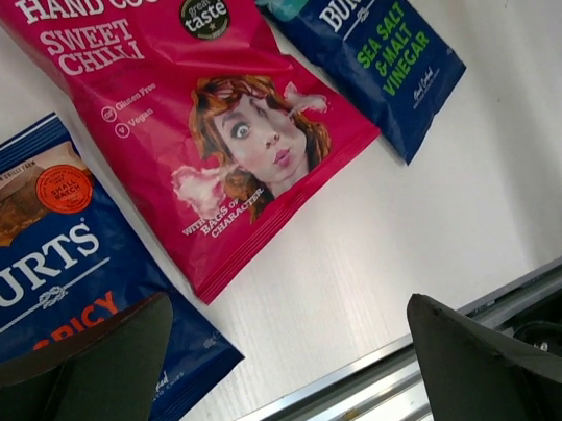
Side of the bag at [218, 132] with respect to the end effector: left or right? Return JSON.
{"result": "left"}
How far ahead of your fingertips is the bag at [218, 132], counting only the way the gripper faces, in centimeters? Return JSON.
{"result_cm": 14.1}
